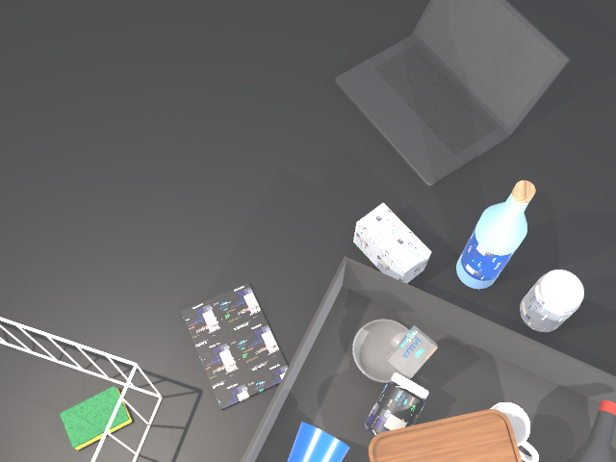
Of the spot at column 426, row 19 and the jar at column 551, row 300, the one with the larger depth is the spot at column 426, row 19.
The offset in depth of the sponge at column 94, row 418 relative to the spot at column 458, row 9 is -28 cm.
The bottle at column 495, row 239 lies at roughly 109 cm from the camera.
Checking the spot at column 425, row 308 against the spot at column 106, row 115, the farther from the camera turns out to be the spot at column 106, row 115.
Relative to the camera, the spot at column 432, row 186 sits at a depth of 135 cm.
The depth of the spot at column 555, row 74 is 129 cm.
